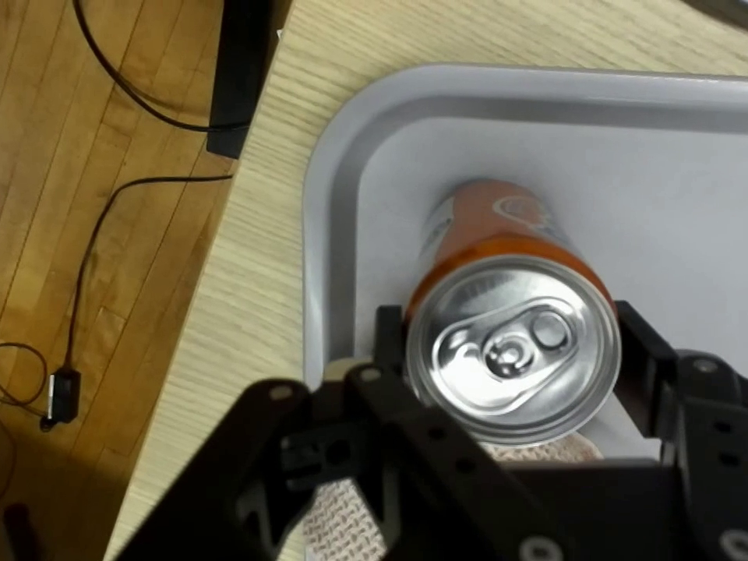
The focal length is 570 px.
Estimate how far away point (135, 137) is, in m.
0.992
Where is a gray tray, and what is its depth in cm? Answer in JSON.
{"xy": [710, 178], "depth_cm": 22.5}
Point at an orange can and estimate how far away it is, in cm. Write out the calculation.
Position in the image: (513, 349)
Opposite edges: (414, 291), (619, 343)
Size in the image = √((619 − 414)² + (343 − 291)²) = 211 px
Real size ≈ 5.3 cm
Depth = focal length × real size ÷ size in the image = 570 × 5.3 ÷ 211 = 14.3 cm
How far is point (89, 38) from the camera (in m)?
0.945
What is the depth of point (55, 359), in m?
1.159
